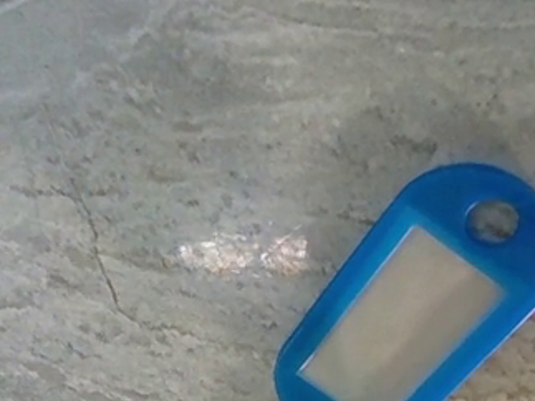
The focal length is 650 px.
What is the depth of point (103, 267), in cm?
9.6
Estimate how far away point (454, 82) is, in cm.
7.3
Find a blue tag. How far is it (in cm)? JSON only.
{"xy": [443, 277], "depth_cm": 8.1}
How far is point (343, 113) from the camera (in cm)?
7.8
